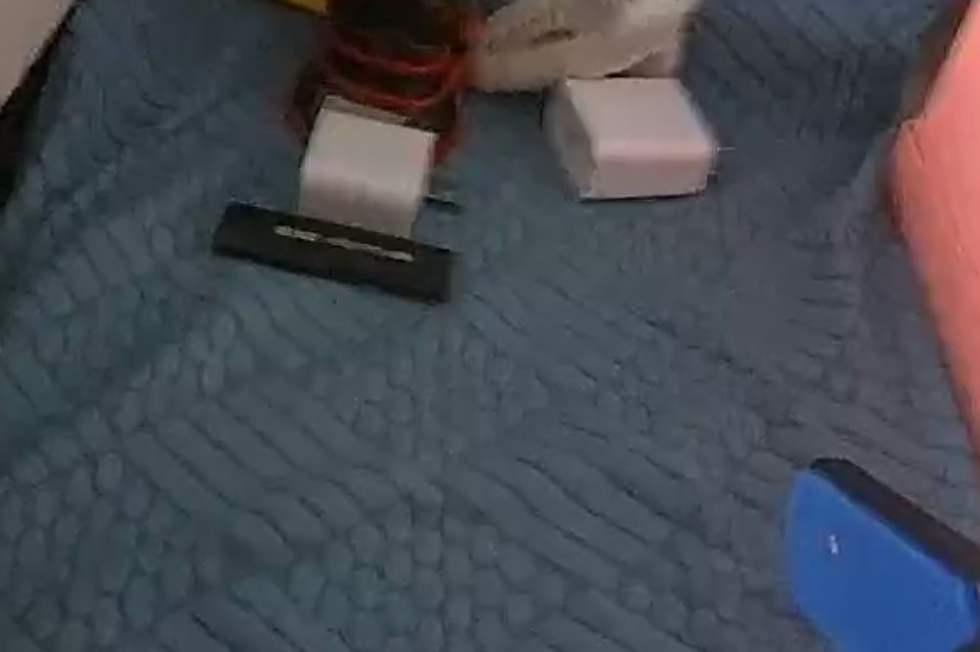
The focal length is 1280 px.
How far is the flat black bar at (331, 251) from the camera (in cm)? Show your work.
Real span ≈ 7.9 cm
Edge pixels: (217, 225), (454, 279)
Span in pixels = √((454 − 217)² + (279 − 225)²) = 243 px
Distance = focal length × real span ÷ span in pixels = 1280 × 7.9 ÷ 243 = 41.6 cm
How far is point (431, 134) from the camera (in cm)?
46.0
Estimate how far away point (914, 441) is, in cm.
39.8
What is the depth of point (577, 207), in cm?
45.8
